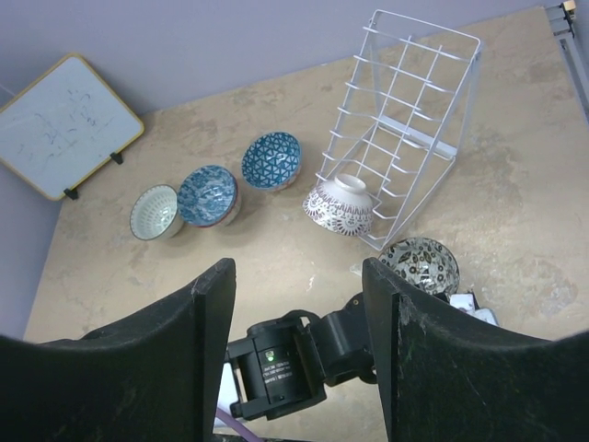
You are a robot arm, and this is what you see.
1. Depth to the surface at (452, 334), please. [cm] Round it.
Around 7 cm
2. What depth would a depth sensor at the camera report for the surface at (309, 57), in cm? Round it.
Around 76 cm
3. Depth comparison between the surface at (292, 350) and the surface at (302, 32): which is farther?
The surface at (302, 32)
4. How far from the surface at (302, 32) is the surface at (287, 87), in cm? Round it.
Around 11 cm
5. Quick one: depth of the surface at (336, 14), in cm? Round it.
Around 67 cm
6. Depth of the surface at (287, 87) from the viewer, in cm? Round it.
Around 77 cm
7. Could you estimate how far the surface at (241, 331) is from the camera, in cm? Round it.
Around 61 cm
